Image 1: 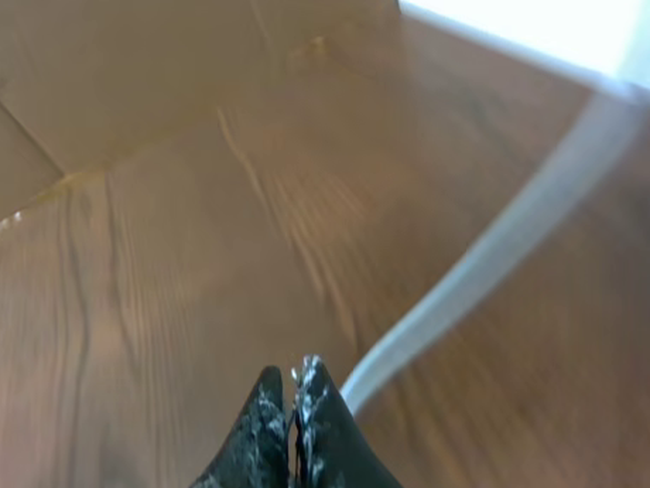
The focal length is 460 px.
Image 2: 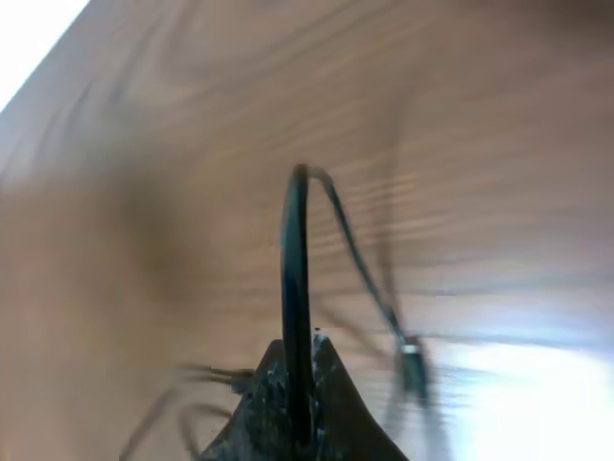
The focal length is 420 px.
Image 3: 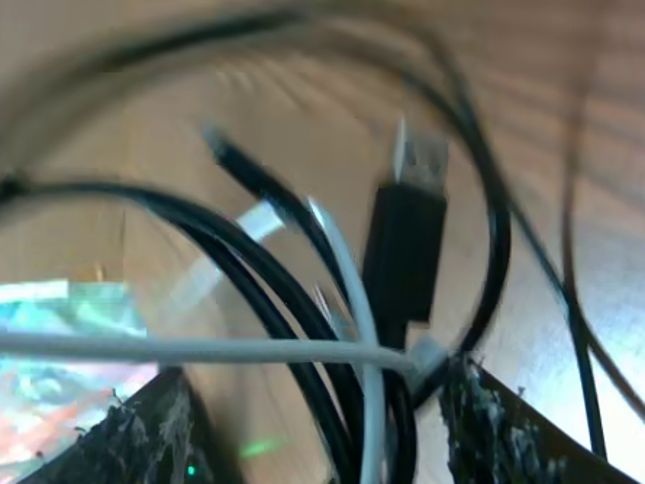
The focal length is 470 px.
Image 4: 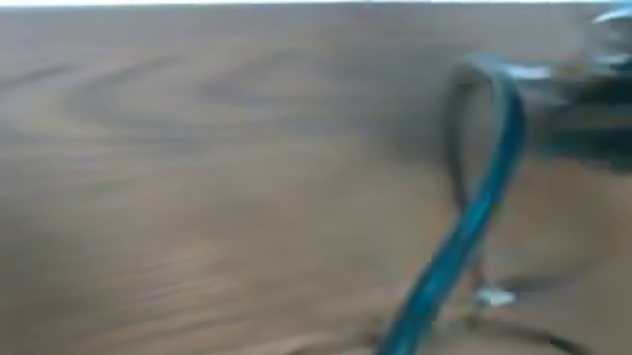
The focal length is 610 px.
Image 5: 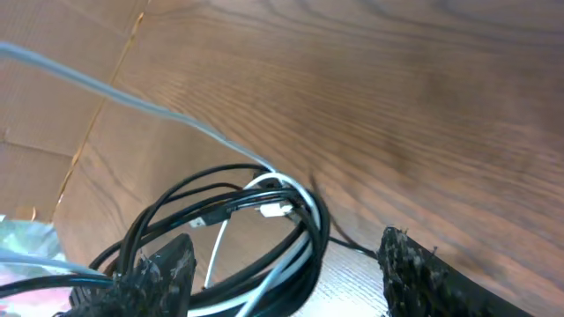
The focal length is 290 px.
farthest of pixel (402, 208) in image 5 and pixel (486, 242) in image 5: pixel (402, 208) in image 5
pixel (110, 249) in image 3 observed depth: 93.6 cm
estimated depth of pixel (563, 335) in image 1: 32.1 cm
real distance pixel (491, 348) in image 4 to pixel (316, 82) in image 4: 27.5 cm
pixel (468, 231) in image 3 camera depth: 22.7 cm
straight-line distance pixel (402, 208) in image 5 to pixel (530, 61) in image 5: 16.3 cm
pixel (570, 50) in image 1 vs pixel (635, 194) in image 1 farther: pixel (570, 50) in image 1
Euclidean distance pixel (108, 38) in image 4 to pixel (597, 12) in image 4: 69.2 cm
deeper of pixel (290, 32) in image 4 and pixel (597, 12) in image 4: pixel (597, 12) in image 4
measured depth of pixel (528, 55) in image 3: 19.5 cm
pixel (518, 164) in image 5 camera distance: 22.5 cm
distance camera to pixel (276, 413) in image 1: 7.8 cm
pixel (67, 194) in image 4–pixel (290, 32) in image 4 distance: 27.6 cm
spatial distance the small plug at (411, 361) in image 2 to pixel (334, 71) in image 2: 17.0 cm
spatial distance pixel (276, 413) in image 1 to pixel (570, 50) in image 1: 54.8 cm
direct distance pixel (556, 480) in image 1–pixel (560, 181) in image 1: 24.3 cm
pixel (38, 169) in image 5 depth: 79.2 cm
